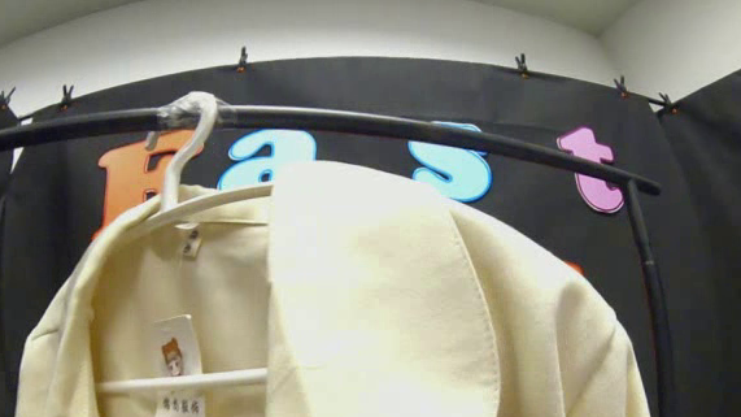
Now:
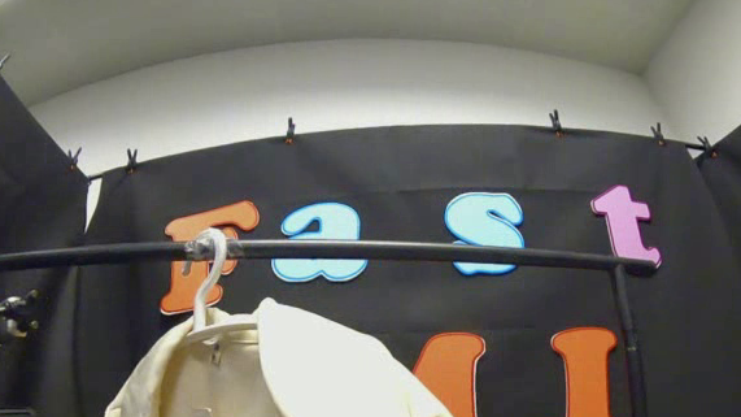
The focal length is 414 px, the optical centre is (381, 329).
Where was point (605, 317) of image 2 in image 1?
[570, 251]
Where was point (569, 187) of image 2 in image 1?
[535, 124]
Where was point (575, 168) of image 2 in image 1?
[541, 107]
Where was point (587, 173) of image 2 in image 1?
[552, 113]
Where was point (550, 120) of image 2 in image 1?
[516, 62]
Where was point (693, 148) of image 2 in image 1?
[654, 103]
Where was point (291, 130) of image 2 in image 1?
[243, 59]
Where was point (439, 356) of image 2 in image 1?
hidden
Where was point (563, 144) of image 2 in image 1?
[529, 85]
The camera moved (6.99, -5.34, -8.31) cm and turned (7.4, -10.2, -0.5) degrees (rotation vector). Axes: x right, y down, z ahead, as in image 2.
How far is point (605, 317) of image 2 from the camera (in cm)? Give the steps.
Match in image 1: (570, 251)
Lens distortion: too large to triangulate
Depth by eye ≈ 92.6 cm
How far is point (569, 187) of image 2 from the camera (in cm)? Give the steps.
Match in image 1: (535, 124)
Lens distortion: too large to triangulate
Depth by eye ≈ 106.3 cm
